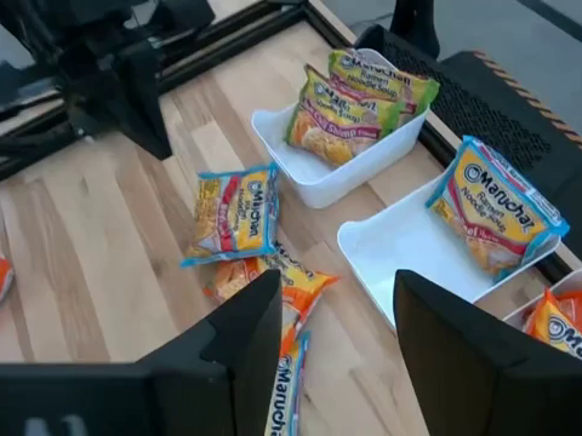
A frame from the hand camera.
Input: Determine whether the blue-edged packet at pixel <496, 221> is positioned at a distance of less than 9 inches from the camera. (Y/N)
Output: N
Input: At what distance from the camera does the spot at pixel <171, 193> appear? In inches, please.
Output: 22.7 inches
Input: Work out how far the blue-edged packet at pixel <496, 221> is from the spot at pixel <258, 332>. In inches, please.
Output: 15.5 inches
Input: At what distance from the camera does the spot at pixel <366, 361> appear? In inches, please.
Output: 17.1 inches
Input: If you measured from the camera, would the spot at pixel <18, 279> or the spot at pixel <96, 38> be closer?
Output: the spot at pixel <96, 38>
